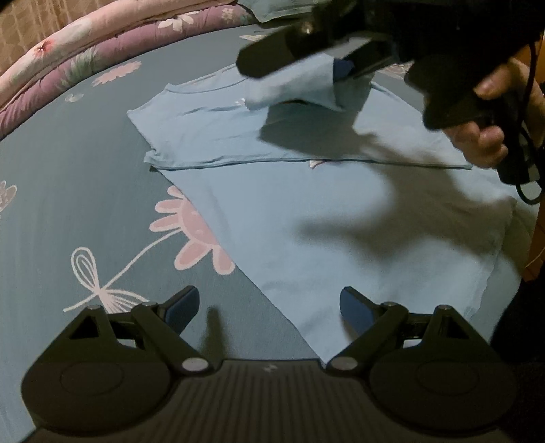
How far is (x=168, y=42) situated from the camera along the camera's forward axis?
0.598 m

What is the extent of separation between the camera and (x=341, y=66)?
0.167 metres

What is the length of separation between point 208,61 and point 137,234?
0.436m

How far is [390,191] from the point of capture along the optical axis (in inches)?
9.18

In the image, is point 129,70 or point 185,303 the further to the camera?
point 129,70

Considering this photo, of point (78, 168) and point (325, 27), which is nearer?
point (325, 27)

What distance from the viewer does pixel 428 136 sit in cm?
29.1

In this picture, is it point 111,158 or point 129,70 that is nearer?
point 111,158

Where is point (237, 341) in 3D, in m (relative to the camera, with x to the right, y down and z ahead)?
(-0.022, 0.076, 0.161)

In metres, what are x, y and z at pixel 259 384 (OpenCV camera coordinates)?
(-0.002, 0.036, 0.051)

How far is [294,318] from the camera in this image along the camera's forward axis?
0.169 m

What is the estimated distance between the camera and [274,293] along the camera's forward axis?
7.05 inches

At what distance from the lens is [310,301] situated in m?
0.175

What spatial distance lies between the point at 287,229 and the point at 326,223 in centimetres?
3.3

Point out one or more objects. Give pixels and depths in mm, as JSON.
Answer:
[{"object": "pale blue shirt", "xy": [340, 218], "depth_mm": 216}, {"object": "bed", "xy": [68, 177], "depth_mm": 262}]

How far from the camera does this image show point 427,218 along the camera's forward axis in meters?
0.214

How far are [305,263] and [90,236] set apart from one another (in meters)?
0.209

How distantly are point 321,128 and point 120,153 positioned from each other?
25.8cm
